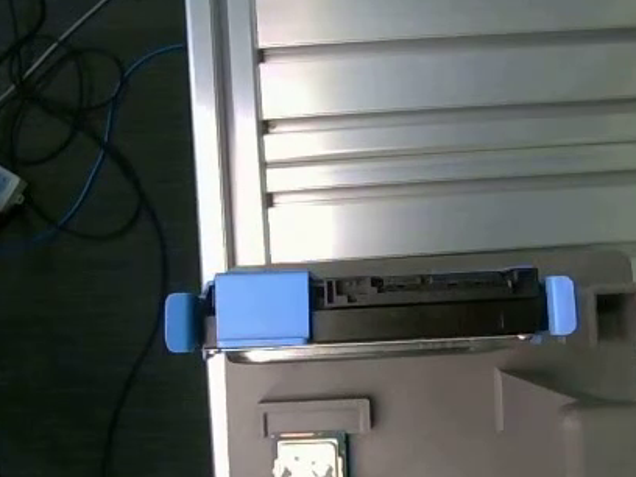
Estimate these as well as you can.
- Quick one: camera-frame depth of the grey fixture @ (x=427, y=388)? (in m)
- 0.311 m
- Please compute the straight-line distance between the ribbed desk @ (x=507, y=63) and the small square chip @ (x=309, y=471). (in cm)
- 23.8 cm
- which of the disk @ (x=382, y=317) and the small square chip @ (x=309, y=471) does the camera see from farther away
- the small square chip
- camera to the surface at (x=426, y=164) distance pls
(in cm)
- 33.1 cm
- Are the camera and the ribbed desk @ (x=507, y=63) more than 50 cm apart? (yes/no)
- no
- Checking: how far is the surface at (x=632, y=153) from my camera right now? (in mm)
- 322 mm
